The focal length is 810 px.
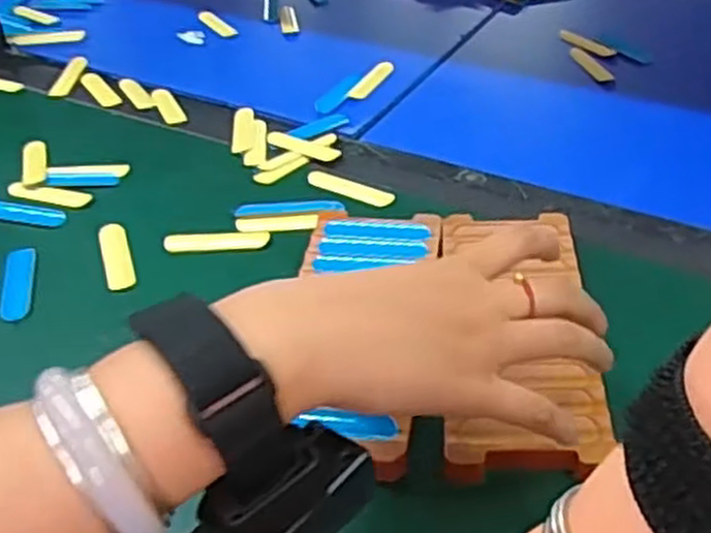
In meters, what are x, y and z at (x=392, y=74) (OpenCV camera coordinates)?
(0.029, -0.153, 0.641)

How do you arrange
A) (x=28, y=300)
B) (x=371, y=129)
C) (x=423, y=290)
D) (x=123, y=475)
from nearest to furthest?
(x=123, y=475), (x=423, y=290), (x=28, y=300), (x=371, y=129)

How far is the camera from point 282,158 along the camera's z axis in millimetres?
555

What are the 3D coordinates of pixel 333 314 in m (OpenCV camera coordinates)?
(-0.007, 0.016, 0.281)

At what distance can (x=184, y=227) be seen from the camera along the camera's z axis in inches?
19.91

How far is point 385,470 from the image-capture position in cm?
34.6

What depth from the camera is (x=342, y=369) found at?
28.1cm

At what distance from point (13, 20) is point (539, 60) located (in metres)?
0.47

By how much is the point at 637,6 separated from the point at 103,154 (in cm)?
47.5

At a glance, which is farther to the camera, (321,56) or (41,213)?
(321,56)

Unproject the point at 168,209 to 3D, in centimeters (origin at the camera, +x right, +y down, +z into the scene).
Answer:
(-11.7, -3.6, 52.0)

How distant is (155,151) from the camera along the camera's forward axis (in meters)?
0.57

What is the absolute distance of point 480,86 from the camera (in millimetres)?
623

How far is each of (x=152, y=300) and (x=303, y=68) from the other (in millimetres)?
274

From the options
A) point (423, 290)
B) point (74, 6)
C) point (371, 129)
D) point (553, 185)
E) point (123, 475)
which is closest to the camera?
point (123, 475)

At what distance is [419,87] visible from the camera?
0.63 meters

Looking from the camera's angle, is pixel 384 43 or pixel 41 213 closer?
pixel 41 213

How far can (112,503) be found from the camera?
0.24 m

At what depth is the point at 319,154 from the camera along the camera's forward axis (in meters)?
0.55

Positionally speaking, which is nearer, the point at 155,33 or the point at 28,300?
the point at 28,300

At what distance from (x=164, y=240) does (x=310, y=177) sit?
103 mm

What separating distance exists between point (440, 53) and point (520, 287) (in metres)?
0.39

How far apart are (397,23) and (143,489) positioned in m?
0.55
